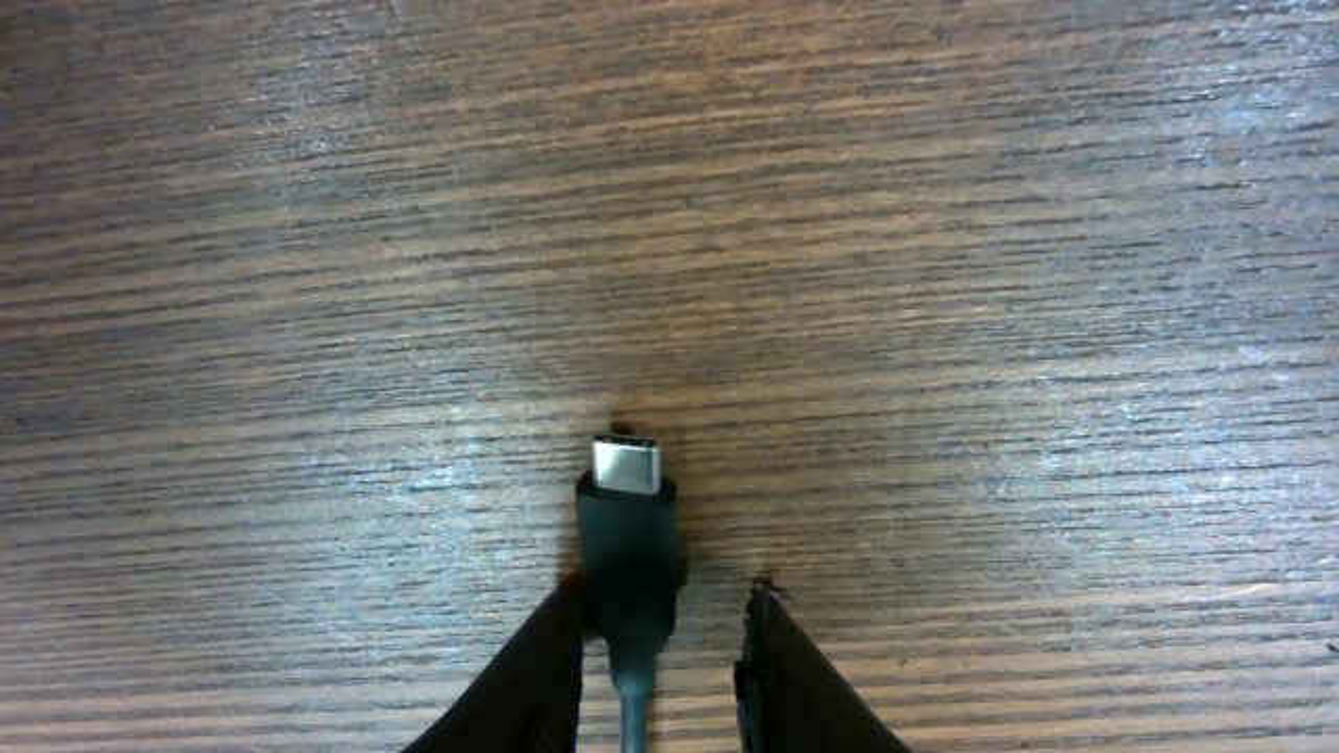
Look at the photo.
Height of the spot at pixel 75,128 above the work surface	0.000 m
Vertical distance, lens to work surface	0.072 m
